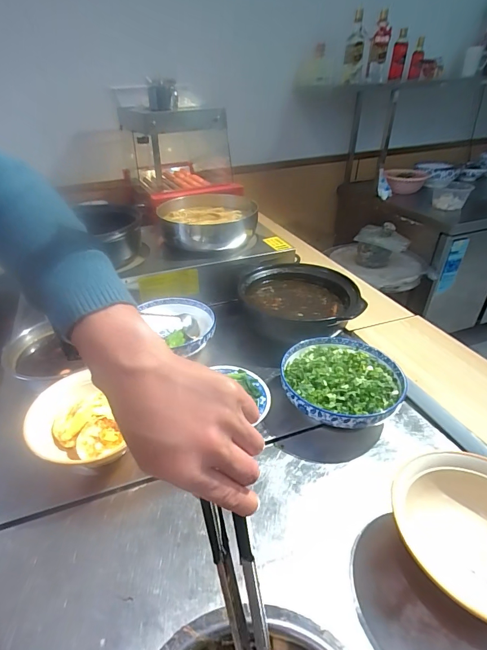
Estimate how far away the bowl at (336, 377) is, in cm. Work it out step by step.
Endpoints: (281, 382), (406, 382)
True size ≈ 24.3 cm
Size in the image = 406 - 281 = 125 px
Focal length ≈ 370 px
Depth = focal length * true size / size in the image = 370 * 24.3 / 125 = 71.9 cm
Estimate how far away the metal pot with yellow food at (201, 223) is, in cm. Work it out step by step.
Endpoints: (160, 226), (258, 215)
True size ≈ 30.6 cm
Size in the image = sqrt((258 - 160)^2 + (226 - 215)^2) = 99 px
Depth = focal length * true size / size in the image = 370 * 30.6 / 99 = 114.4 cm
